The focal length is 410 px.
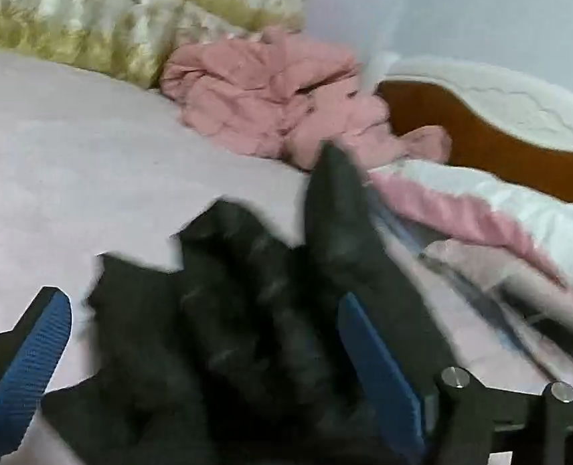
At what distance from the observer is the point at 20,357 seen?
7.5 cm

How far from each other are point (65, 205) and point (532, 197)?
801 millimetres

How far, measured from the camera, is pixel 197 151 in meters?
0.912

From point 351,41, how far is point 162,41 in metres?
0.805

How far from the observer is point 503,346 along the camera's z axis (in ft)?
2.091

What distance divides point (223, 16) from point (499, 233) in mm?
1121

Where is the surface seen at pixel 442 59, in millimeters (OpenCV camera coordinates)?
(625, -631, 1404)

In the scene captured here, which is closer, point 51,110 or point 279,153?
point 51,110

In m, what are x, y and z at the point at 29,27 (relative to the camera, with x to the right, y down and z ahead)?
(-0.793, -0.640, 0.993)

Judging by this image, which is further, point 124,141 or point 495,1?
point 495,1

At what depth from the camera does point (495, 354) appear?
603 millimetres

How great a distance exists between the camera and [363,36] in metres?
1.590

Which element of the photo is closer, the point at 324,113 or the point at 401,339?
the point at 401,339

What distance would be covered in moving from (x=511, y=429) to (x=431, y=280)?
0.768 m

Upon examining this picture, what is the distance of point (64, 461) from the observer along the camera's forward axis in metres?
0.206

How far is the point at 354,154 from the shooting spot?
1017mm

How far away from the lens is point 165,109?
1.131 meters
